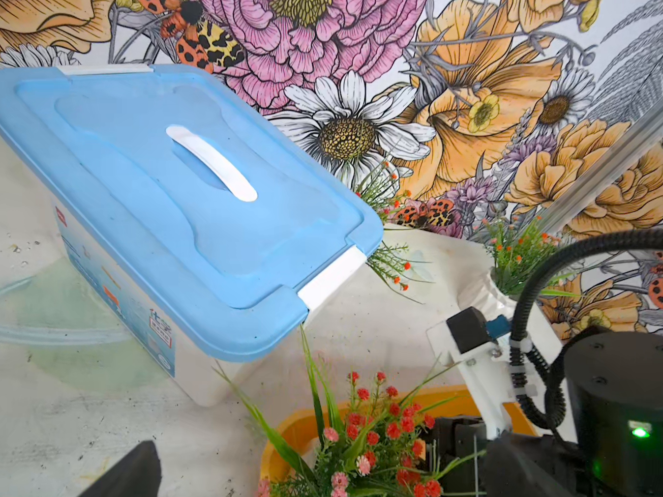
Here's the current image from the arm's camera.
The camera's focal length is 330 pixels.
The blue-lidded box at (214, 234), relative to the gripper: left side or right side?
Left

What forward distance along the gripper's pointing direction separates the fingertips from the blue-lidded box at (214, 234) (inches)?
7.4 in

